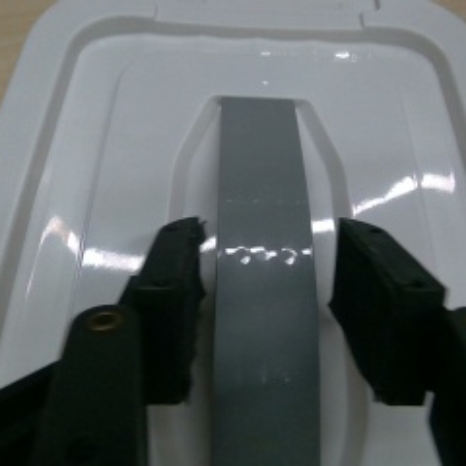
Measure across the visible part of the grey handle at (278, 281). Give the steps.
True span ~ 2.2 cm
Endpoints: (216, 281), (315, 281)
Span in the image = 315 - 216 = 99 px
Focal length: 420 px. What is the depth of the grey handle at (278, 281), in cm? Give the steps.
Depth = focal length * true span / span in the image = 420 * 2.2 / 99 = 9.3 cm
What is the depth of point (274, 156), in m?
0.11
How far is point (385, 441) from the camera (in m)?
0.09
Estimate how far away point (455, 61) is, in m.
0.16
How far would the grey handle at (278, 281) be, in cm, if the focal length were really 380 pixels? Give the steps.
Depth = focal length * true span / span in the image = 380 * 2.2 / 99 = 8.4 cm
